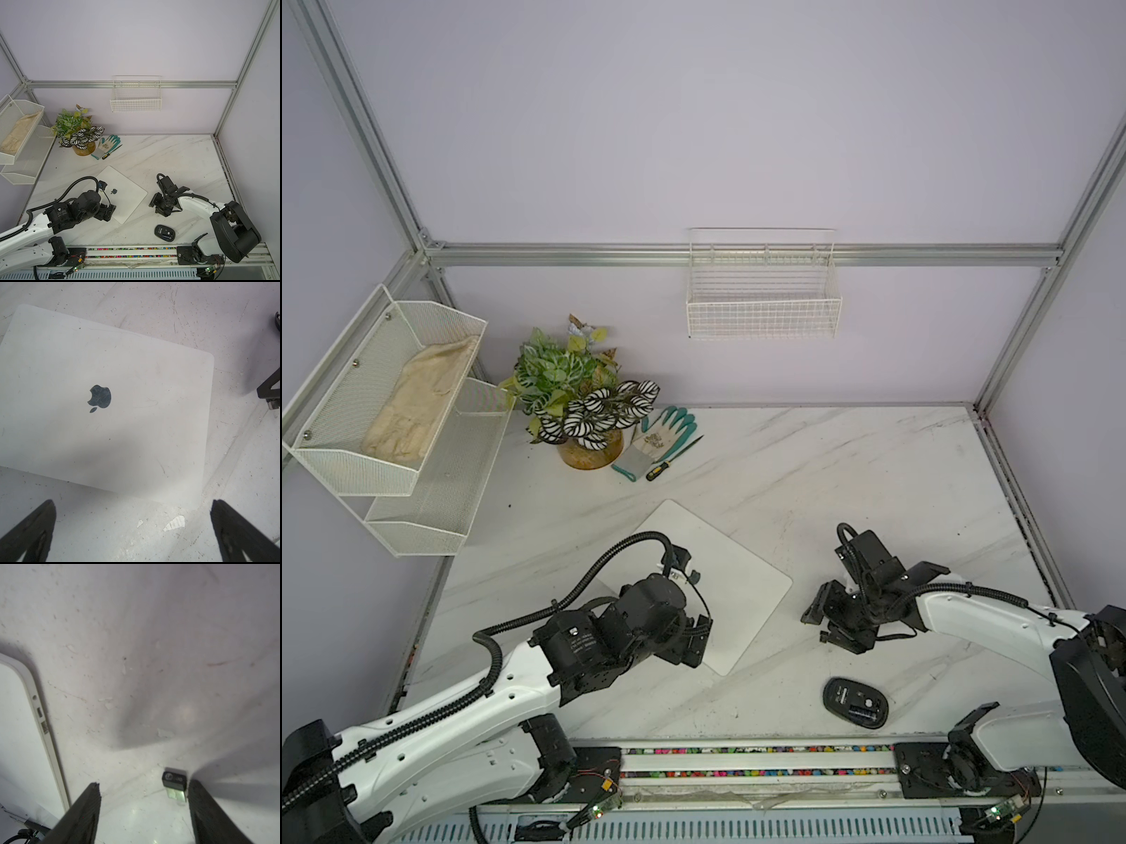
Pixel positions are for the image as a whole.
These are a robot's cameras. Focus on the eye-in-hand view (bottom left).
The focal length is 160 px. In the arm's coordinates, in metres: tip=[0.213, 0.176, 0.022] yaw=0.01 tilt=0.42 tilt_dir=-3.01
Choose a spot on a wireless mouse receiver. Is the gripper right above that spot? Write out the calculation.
Wireless mouse receiver: at (174, 779)
Spot straight below the gripper: (152, 771)
Offset right in the picture ≈ 0.015 m
Offset up in the picture ≈ 0.004 m
Picture right, in the arm's axes = (cos(yaw), sin(yaw)) = (cos(0.01), sin(0.01)) = (1.000, 0.010)
Picture up, in the arm's axes = (-sin(yaw), cos(yaw)) = (-0.010, 1.000)
Move = offset right × picture right + offset up × picture up = 0.015 × (1.000, 0.010) + 0.004 × (-0.010, 1.000) = (0.015, 0.004) m
Target = tip + move = (0.213, 0.176) + (0.015, 0.004) = (0.228, 0.180) m
Length of the move = √(0.015² + 0.004²) = 0.016 m
Lined up (within 0.02 m)? 0.016 < 0.02, so yes
